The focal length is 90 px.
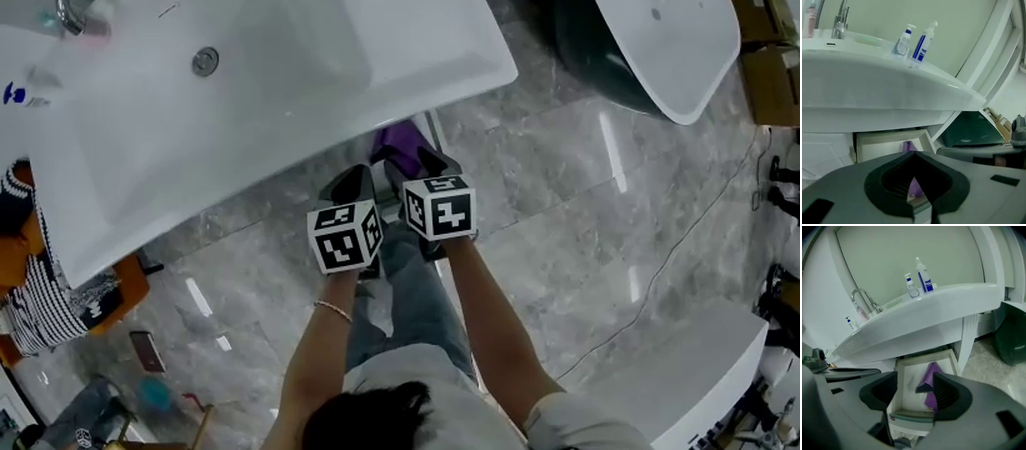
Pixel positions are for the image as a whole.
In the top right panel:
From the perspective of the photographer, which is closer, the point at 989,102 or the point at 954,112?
the point at 954,112

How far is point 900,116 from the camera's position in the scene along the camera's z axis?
16.8 cm

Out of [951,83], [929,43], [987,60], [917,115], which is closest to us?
[951,83]

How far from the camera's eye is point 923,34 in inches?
13.16

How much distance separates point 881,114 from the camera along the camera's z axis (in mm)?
142

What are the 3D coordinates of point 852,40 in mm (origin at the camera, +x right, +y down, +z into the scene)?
(-267, -305, 257)

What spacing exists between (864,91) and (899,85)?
3.1cm

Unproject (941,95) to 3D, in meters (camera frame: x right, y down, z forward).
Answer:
(0.036, -0.022, 0.111)

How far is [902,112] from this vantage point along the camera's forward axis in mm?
163

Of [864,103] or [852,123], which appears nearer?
[864,103]

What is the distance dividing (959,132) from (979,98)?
79.1 centimetres

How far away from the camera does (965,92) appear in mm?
134

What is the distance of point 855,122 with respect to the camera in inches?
5.08

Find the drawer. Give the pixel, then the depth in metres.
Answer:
[880, 144], 0.278 metres

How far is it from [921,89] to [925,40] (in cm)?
41.7

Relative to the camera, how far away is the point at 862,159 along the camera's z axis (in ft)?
0.598

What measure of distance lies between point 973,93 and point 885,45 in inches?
17.94

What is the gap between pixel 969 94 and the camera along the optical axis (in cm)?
14.7
